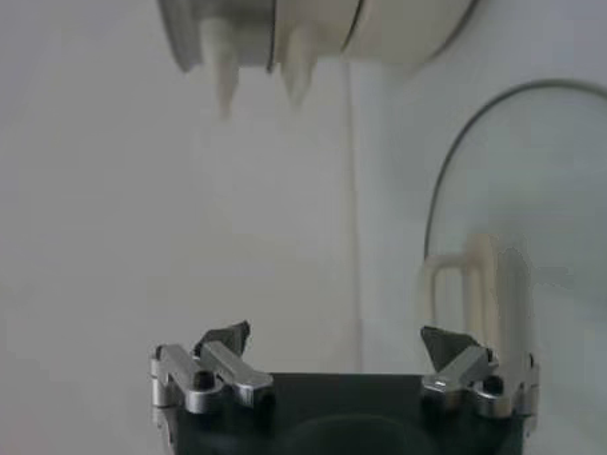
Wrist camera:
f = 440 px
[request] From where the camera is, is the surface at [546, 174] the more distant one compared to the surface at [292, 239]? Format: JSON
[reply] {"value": false}
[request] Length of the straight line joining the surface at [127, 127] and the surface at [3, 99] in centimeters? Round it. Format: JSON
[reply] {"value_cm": 17}
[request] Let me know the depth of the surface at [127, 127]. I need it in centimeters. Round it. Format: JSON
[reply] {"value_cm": 63}
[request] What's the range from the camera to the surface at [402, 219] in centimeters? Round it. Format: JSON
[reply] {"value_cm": 48}
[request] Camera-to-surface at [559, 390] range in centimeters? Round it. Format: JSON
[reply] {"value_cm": 26}
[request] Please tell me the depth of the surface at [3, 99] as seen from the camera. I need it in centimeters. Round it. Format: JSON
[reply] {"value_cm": 61}
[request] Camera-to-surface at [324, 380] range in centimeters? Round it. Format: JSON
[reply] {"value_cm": 17}
